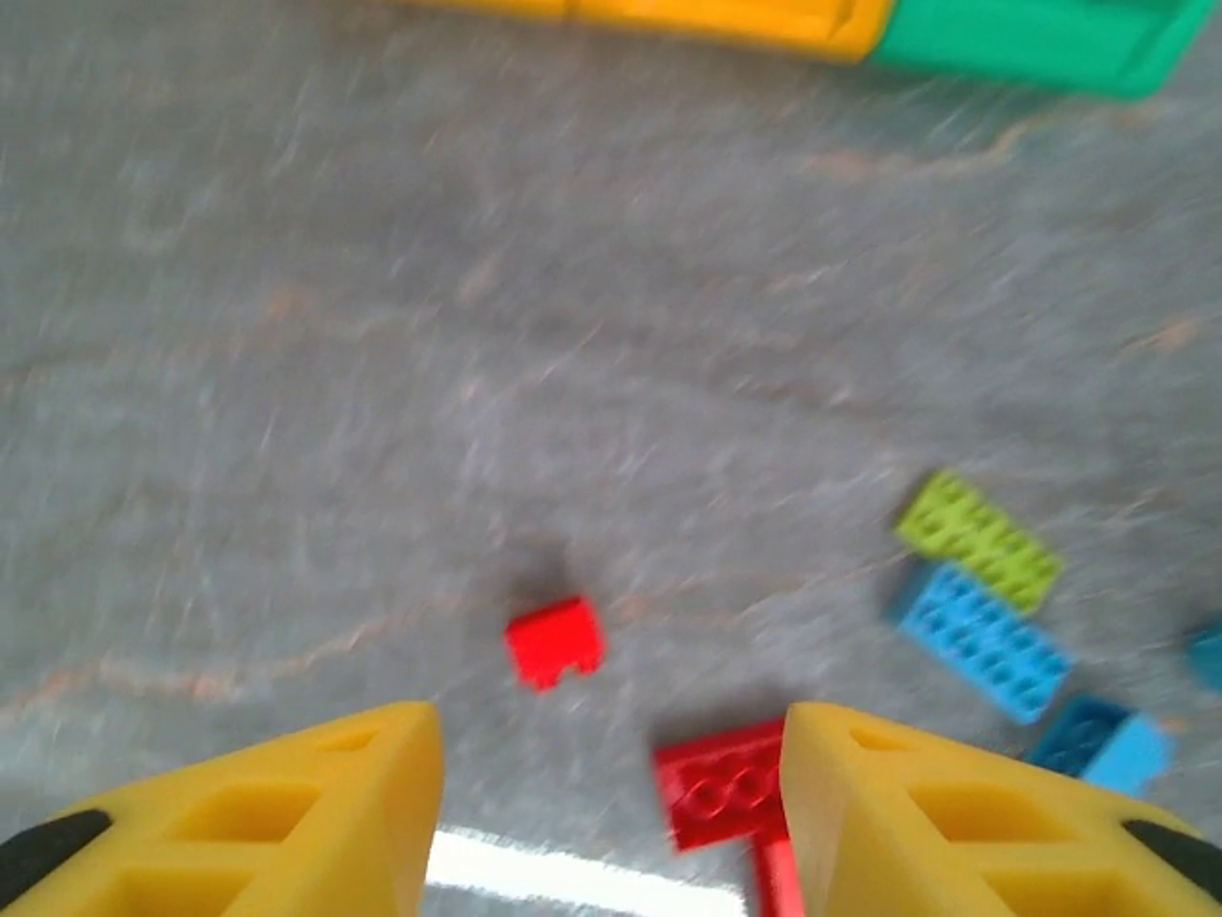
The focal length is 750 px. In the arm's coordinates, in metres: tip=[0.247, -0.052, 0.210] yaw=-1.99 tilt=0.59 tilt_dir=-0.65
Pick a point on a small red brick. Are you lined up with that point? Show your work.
Small red brick: pixel (554, 640)
Where the gripper would land: (546, 620)
Offset right in the image ≈ 0.002 m
Offset up in the image ≈ -0.008 m
Image right, in the arm's axes = (cos(yaw), sin(yaw)) = (cos(-1.99), sin(-1.99)) = (-0.407, -0.913)
Image up, in the arm's axes = (-sin(yaw), cos(yaw)) = (0.913, -0.407)
Move = offset right × image right + offset up × image up = 0.002 × (-0.407, -0.913) + (-0.008) × (0.913, -0.407) = (-0.008, 0.001) m
Goal = tip + move = (0.247, -0.052) + (-0.008, 0.001) = (0.239, -0.051) m
Distance to move = √((-0.008)² + 0.001²) = 0.008 m
Lined up (within 0.02 m)? 0.008 < 0.02, so yes
